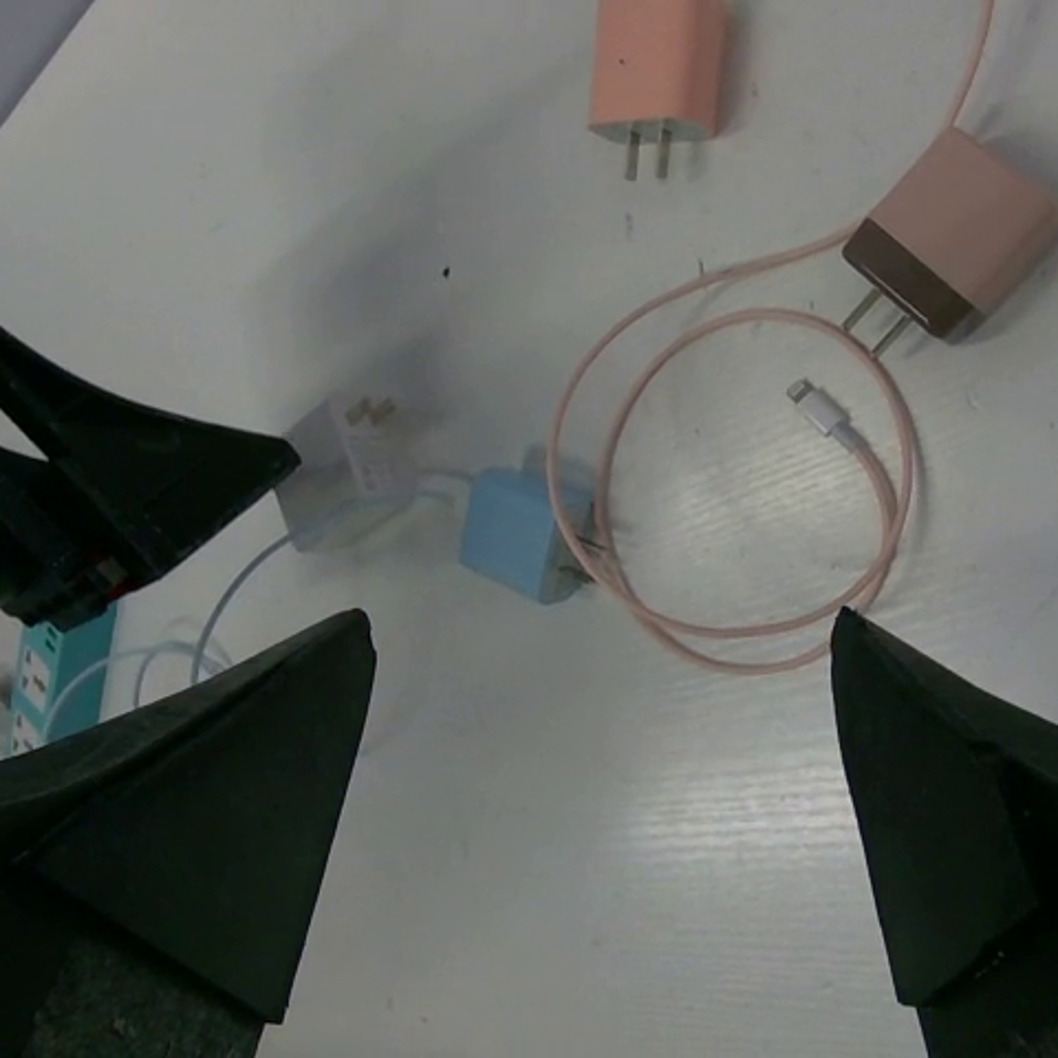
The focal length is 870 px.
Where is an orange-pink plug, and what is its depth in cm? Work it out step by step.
Pixel: (657, 87)
Edge pixels: (593, 84), (720, 93)
Size in pixels = √((720 - 593)² + (93 - 84)²) = 127 px
Physical size ≈ 4.3 cm
Distance = focal length × physical size / size in pixels = 870 × 4.3 / 127 = 29.5 cm
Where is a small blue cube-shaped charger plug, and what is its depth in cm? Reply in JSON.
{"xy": [514, 545], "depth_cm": 32.6}
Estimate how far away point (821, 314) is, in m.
0.284
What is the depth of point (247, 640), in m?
0.471
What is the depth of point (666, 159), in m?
0.305
